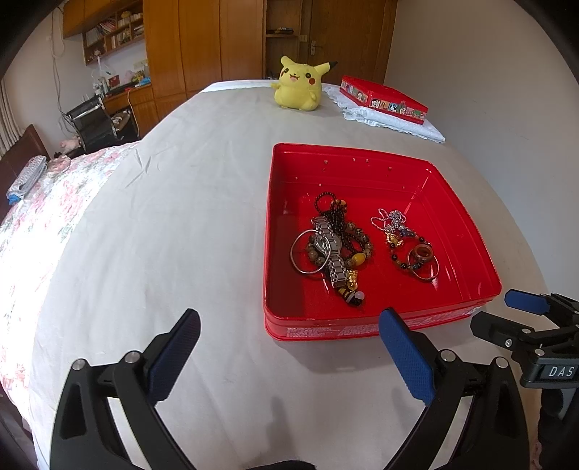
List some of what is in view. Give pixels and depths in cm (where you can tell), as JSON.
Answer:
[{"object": "silver watch", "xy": [331, 250], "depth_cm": 23.4}, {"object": "floral quilt", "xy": [43, 217]}, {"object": "yellow Pikachu plush", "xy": [299, 87], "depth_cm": 46.3}, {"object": "silver chain", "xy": [393, 221]}, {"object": "thin silver bangle", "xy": [295, 253]}, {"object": "white lace cloth", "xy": [398, 123]}]

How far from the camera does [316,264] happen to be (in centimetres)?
24.0

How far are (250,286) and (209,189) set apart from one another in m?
0.171

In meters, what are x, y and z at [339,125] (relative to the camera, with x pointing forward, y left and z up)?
(0.486, -0.122, 0.300)

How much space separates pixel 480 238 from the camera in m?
0.194

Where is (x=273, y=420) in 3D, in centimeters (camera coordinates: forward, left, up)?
(14.7, 1.4, -14.8)

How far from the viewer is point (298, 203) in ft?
0.987

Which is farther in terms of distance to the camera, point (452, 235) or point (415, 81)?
point (415, 81)

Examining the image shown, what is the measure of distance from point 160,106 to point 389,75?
2.445 m

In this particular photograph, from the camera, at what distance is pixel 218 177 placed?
1.073 feet

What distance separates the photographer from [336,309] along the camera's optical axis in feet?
0.702

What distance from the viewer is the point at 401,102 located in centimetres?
51.1

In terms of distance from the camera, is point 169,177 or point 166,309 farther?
point 169,177

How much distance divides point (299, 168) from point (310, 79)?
348mm

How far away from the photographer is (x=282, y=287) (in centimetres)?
22.6

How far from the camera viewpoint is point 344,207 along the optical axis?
0.889ft

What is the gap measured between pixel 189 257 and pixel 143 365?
7.52 inches

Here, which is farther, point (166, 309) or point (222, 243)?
point (222, 243)
